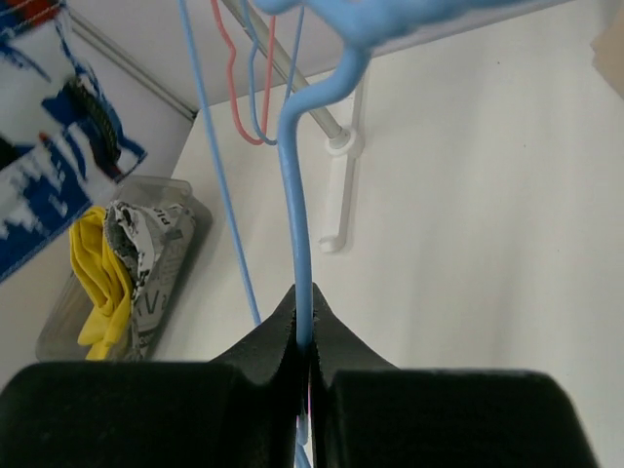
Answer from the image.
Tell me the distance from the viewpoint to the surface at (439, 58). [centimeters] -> 58.2
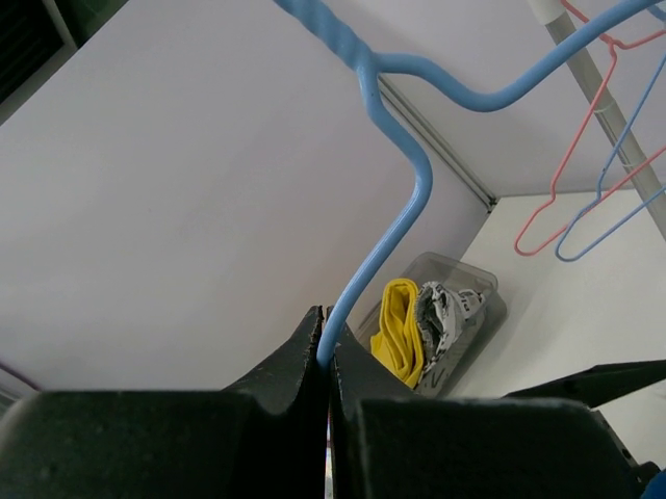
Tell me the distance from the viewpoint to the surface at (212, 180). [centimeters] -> 87.5
